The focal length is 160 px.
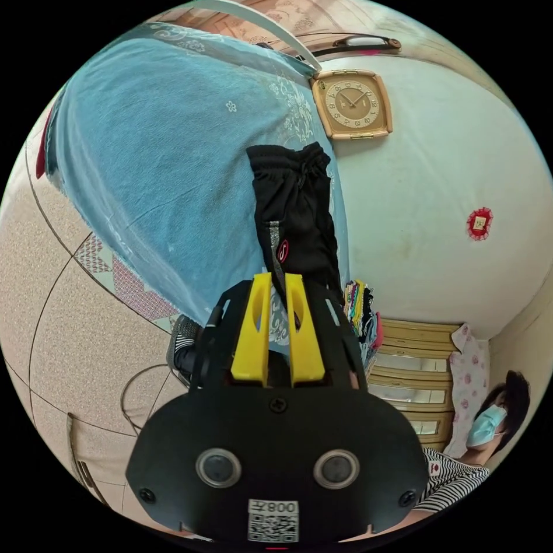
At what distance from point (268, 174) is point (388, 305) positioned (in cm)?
202.0

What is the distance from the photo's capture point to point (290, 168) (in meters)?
0.322

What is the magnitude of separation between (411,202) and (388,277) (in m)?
0.790

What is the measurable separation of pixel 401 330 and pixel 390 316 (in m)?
0.242

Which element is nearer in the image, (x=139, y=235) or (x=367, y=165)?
(x=139, y=235)

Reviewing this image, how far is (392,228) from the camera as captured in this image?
3.392 feet

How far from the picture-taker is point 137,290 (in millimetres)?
544

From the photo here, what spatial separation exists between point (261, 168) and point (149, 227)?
8.80 inches

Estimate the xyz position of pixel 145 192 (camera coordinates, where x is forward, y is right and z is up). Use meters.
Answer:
(0.127, -0.139, 0.090)

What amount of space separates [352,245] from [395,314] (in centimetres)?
121.1

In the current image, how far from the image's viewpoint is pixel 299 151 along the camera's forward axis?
401 millimetres

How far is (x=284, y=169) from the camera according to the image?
30.8 cm

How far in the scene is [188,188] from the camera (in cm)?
16.3

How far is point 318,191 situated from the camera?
509mm

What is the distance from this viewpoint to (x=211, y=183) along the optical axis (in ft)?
0.619

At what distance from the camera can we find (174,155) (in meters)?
0.136

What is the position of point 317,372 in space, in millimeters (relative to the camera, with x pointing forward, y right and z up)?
(61, 17, -41)

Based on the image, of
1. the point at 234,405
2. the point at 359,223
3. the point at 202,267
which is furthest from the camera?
the point at 359,223

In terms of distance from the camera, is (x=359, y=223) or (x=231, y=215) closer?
(x=231, y=215)

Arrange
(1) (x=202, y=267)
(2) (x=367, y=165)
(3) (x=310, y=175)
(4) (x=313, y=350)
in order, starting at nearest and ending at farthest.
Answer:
1. (4) (x=313, y=350)
2. (1) (x=202, y=267)
3. (3) (x=310, y=175)
4. (2) (x=367, y=165)

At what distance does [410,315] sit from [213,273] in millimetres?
2317

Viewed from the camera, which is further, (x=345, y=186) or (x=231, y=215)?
(x=345, y=186)

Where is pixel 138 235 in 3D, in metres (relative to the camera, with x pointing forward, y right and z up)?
(0.143, -0.155, 0.047)
